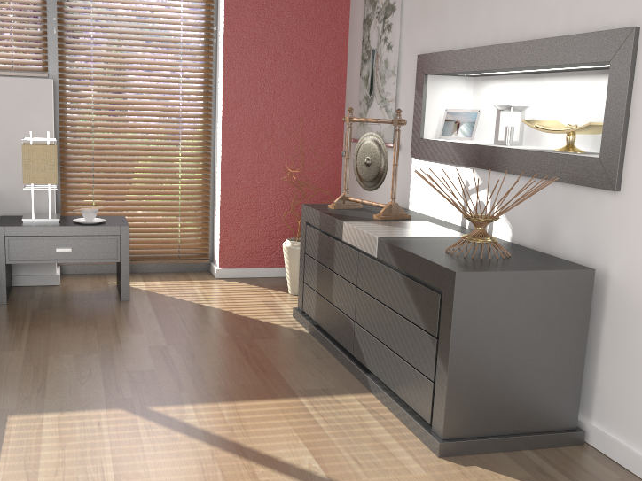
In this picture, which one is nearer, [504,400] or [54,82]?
[504,400]

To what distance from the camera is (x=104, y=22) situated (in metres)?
4.73

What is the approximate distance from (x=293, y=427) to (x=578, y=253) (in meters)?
1.16

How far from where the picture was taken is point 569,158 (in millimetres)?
2812

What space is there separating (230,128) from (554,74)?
2.16 metres

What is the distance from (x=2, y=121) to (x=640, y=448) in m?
3.62

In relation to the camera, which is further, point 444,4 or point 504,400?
point 444,4

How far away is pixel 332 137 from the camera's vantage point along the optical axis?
5.09 meters

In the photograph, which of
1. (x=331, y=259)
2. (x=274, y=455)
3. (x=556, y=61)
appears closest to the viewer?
(x=274, y=455)

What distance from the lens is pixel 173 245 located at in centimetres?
508

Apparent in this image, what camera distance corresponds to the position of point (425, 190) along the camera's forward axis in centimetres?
396

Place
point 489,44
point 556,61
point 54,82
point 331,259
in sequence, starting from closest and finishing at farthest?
point 556,61
point 489,44
point 331,259
point 54,82

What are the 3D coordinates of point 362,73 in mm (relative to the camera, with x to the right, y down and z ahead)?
(243, -997, 4738)

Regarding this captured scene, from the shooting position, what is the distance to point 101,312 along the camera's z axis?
4.06 metres

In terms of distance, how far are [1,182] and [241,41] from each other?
65.1 inches

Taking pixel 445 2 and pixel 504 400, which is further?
pixel 445 2

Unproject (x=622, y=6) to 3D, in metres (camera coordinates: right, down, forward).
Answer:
(0.96, -0.74, 2.59)

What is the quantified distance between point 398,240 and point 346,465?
93 centimetres

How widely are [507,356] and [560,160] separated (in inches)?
30.1

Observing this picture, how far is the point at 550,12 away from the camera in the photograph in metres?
2.96

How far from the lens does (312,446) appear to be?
2.56 meters

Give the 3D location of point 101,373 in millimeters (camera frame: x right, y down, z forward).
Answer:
(-892, 541, 3140)

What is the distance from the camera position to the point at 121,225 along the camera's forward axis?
4.26 metres
